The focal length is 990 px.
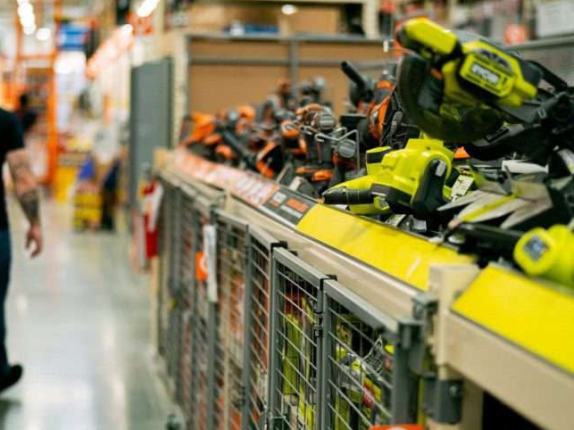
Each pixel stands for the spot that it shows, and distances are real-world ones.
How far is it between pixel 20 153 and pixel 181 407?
57.0 inches

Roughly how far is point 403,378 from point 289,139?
6.53 ft

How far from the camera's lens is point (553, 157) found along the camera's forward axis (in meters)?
1.81

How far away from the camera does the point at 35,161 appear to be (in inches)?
871

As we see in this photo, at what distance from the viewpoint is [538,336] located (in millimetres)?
1269

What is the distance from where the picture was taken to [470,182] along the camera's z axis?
6.97ft

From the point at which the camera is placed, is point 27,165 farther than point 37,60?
No

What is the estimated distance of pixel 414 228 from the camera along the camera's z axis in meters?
2.26

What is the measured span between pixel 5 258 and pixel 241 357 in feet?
6.56

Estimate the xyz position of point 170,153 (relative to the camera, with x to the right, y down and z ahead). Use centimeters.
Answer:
(-68, -36, 584)

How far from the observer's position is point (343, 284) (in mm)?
2078

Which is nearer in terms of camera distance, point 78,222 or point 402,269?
point 402,269

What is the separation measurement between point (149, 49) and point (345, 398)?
776cm

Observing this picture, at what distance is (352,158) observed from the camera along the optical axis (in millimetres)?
2737

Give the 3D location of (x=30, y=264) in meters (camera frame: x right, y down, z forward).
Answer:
(-2.58, 0.50, 9.95)

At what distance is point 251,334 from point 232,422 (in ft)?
2.13

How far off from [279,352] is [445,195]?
2.30ft

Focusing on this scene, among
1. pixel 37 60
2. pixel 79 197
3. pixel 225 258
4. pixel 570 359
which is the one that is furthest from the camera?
pixel 37 60

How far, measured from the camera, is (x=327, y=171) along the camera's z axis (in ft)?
10.2

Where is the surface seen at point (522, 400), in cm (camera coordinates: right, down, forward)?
(30, 24, 128)

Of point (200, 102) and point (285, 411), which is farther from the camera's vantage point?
point (200, 102)

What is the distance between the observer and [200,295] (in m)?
3.98

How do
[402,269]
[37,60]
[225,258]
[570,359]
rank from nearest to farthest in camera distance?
[570,359], [402,269], [225,258], [37,60]
